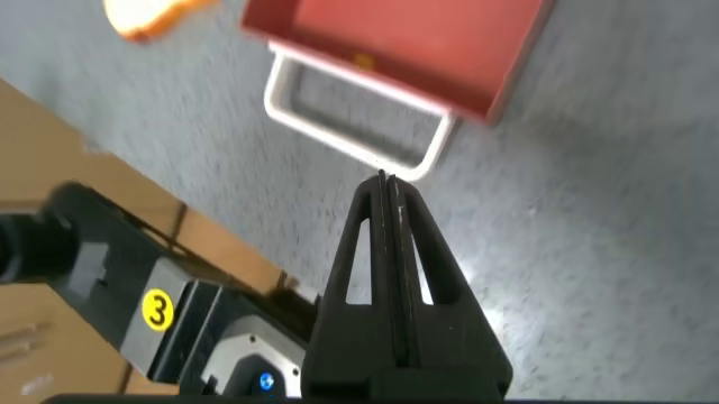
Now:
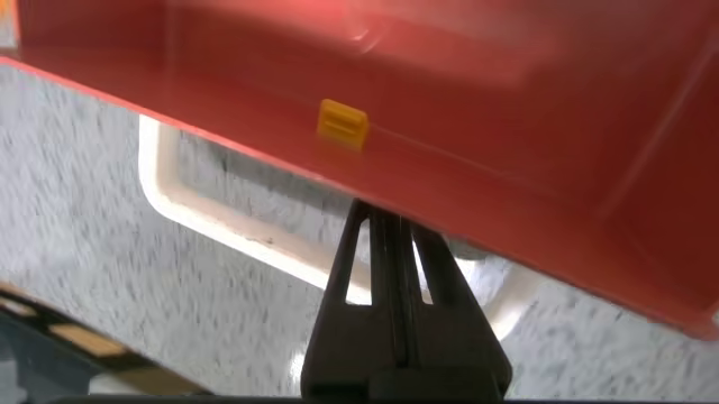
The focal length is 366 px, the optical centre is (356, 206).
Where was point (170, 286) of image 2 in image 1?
[245, 166]
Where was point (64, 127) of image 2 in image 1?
[213, 66]
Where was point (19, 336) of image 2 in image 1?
[117, 226]
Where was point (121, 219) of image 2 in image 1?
[228, 121]
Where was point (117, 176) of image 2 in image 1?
[234, 95]
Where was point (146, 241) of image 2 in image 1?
[239, 136]
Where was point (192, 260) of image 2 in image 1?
[264, 147]
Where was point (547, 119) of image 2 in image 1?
[465, 60]
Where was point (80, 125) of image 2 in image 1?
[222, 65]
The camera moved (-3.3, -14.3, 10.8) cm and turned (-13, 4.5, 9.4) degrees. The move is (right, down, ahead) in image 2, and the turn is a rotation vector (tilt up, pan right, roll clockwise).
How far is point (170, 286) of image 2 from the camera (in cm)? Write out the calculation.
In image 1: (245, 166)
Lens distortion: small
Without the rotation = (245, 166) rotated by (13, -4.5, -9.4) degrees = (194, 99)
Disparity in y = 99 - 286 = -187 px
Pixels from centre = 99 - 206 = -107 px
Depth = (focal length · move down - pixels from centre · move ahead) / disparity = (366 · (-14.3) - (-107) · 10.8) / (-187) = (-5233.8 - (-1155.6)) / (-187) = -4078.2 / (-187) = 21.8 cm
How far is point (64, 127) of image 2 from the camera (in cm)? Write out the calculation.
In image 1: (213, 66)
Lens distortion: small
Without the rotation = (213, 66) rotated by (13, -4.5, -9.4) degrees = (127, -14)
Disparity in y = -14 - 127 = -141 px
Pixels from centre = -14 - 206 = -220 px
Depth = (focal length · move down - pixels from centre · move ahead) / disparity = (366 · (-14.3) - (-220) · 10.8) / (-141) = (-5233.8 - (-2376)) / (-141) = -2857.8 / (-141) = 20.3 cm
